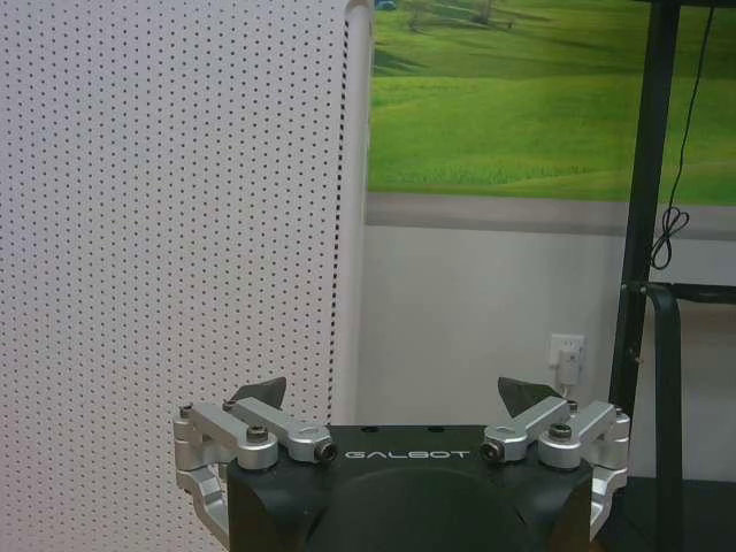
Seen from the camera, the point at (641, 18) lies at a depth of 107.8 cm.
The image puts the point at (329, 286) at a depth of 65.2 cm.
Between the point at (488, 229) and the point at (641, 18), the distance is 61.4 cm.
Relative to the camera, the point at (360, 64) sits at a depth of 63.8 cm.
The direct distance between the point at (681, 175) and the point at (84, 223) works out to 128.2 cm.
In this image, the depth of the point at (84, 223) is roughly 65.6 cm.
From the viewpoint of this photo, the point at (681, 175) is 110.9 cm away.
